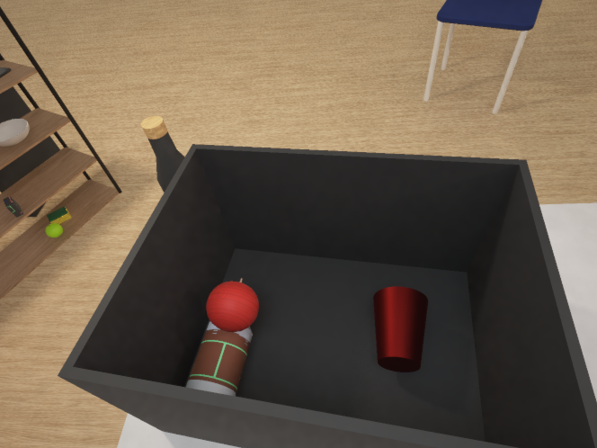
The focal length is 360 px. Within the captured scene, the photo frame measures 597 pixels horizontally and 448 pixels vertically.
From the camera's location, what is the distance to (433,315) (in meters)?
0.522

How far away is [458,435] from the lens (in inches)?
16.62

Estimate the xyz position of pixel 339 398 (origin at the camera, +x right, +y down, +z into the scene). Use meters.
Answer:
(0.053, 0.225, 0.461)

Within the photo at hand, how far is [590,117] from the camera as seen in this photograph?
191.3 centimetres

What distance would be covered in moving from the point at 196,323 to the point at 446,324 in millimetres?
355

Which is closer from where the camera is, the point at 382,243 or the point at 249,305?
the point at 249,305

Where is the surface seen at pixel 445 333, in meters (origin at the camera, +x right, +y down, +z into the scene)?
(0.206, 0.153, 0.503)

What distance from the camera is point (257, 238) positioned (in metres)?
0.601

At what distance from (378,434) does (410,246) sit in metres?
0.335

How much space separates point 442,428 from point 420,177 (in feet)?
0.993

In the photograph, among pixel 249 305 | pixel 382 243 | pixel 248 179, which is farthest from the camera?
pixel 382 243

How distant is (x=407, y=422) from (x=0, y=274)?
1841mm

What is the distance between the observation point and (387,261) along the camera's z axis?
580 mm

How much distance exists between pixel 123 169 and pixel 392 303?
1.917 meters

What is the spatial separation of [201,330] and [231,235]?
16.0 cm

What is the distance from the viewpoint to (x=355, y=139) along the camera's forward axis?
6.486 feet

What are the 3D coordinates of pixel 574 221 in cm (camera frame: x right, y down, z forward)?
(46.5, -0.4, 60.9)

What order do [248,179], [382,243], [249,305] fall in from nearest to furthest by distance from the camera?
[249,305] < [248,179] < [382,243]

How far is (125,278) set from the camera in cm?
35.4

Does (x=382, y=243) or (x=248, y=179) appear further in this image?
(x=382, y=243)

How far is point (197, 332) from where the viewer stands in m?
0.517

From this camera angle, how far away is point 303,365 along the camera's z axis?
49.3 centimetres
